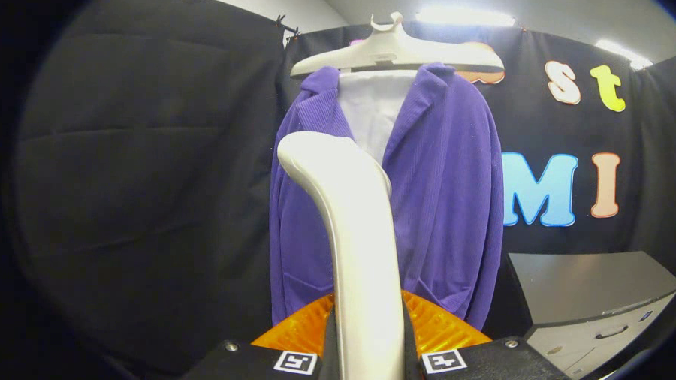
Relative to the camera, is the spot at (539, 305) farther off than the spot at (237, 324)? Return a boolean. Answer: False
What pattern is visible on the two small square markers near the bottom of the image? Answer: Black and white blocks
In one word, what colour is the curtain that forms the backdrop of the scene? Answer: Black
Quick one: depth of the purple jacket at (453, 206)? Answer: 311 millimetres.
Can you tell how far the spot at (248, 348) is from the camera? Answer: 68 millimetres.
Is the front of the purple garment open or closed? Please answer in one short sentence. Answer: The front of the purple garment is open.
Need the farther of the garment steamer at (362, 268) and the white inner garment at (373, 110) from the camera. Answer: The white inner garment.
